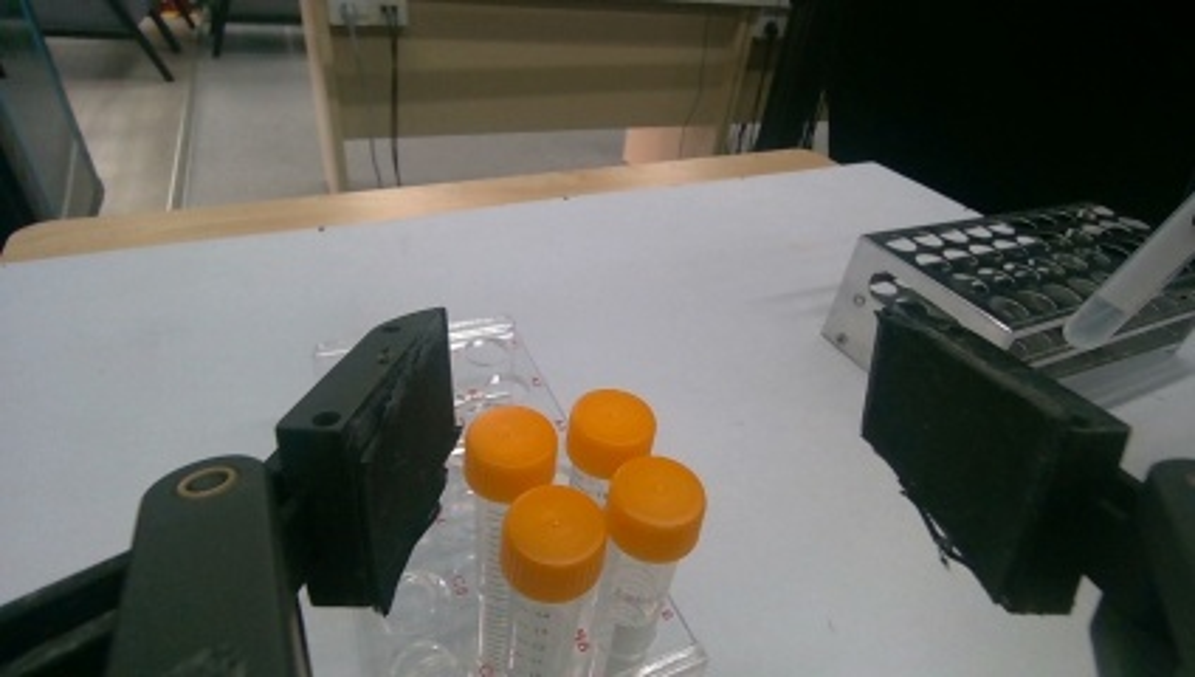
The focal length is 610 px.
<question>Considering only width, is the orange cap near (553, 528) too wide to pass between fingers opened to 1.5in?
A) Yes
B) No</question>
<answer>B</answer>
<question>in the photo, does the orange cap near (553, 528) have to go down or up to get to the orange-capped tube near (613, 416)?
A) down
B) up</question>
<answer>B</answer>
